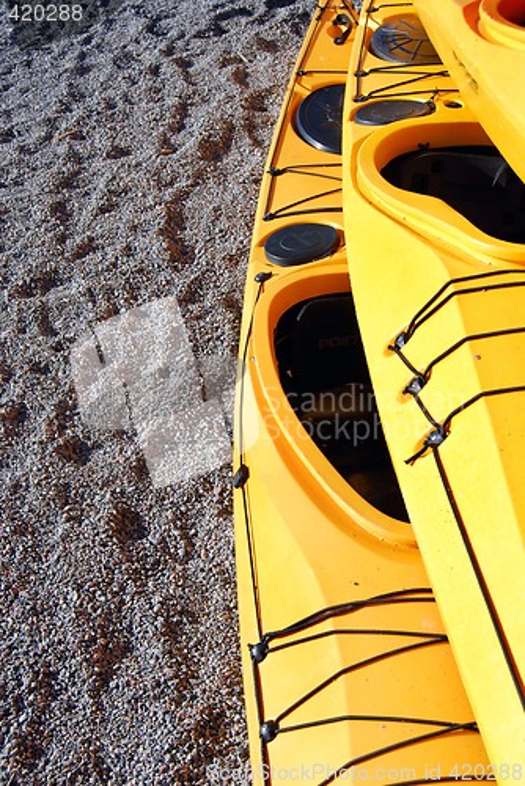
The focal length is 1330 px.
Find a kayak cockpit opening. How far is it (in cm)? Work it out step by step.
Location: (337, 395)
Edge pixels: (301, 302), (393, 517)
Size in the image = sqrt((393 - 301)**2 + (517 - 302)**2) = 234 px
Real size ~ 66.5 cm
Depth = focal length * real size / size in the image = 1330 * 66.5 / 234 = 378.0 cm
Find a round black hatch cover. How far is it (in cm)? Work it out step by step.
Location: (301, 244)
Edge pixels: (264, 252), (338, 236)
Size in the image = sqrt((338 - 264)**2 + (252 - 236)**2) = 76 px
Real size ~ 21.5 cm
Depth = focal length * real size / size in the image = 1330 * 21.5 / 76 = 376.2 cm
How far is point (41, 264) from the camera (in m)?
4.673
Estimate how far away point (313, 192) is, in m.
4.049
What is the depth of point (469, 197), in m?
3.957
